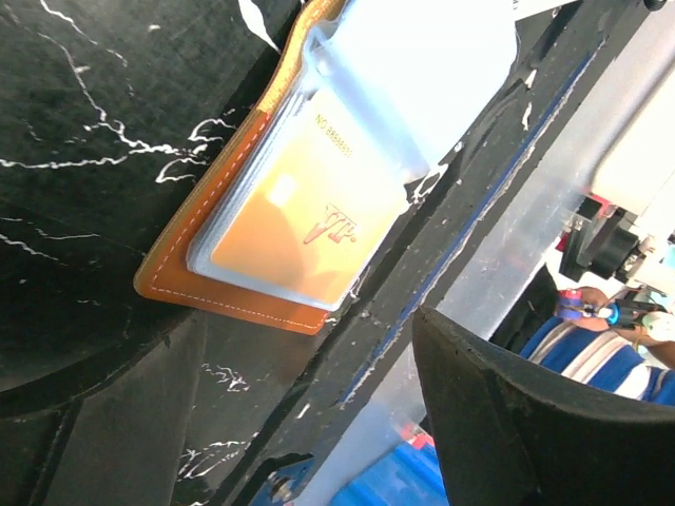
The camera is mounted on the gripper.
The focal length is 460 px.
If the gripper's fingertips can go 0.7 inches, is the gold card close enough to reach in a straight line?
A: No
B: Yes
A
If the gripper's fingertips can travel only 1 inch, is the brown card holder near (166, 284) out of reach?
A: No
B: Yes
B
